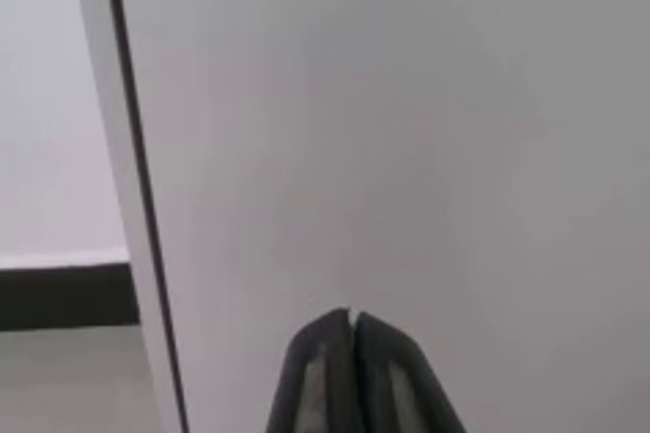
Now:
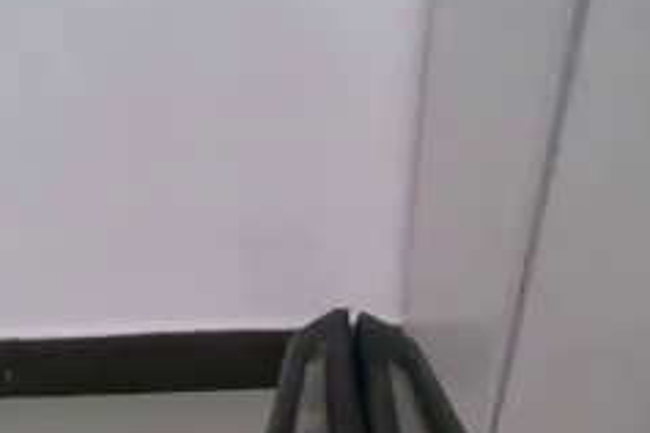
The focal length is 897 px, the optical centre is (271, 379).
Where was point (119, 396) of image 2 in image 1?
out of view
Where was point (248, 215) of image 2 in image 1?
out of view
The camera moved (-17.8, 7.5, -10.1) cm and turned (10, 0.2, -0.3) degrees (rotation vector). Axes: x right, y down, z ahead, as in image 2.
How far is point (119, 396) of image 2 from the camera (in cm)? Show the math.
Match in image 1: out of view, so can't triangulate
Estimated depth ≈ 77.4 cm
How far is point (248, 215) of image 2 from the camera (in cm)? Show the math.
Match in image 1: out of view, so can't triangulate
Estimated depth ≈ 68.1 cm
